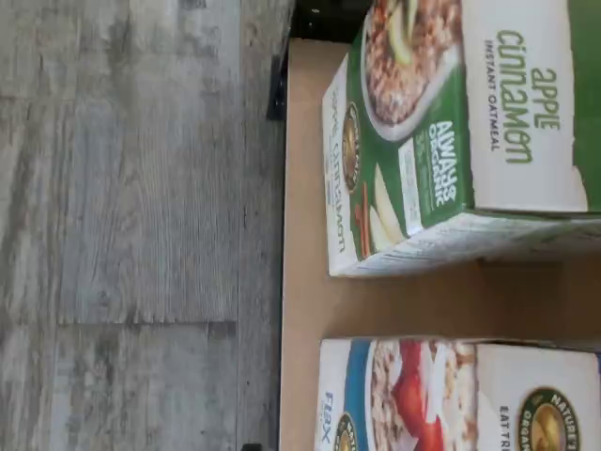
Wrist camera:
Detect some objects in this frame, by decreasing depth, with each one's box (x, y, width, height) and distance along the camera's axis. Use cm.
brown cardboard box: [280, 40, 321, 411], 39.8 cm
white oatmeal box: [315, 338, 286, 113], 23.3 cm
green oatmeal box: [322, 0, 279, 275], 19.2 cm

